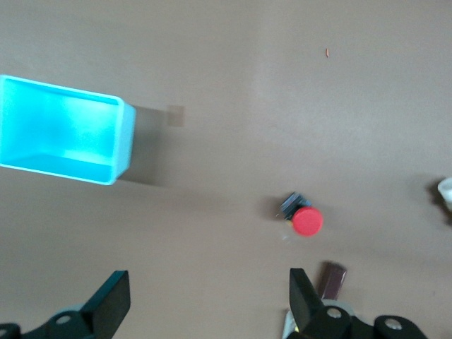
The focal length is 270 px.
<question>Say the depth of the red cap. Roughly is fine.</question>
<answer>361 millimetres</answer>
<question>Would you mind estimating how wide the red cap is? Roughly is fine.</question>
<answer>40 millimetres</answer>
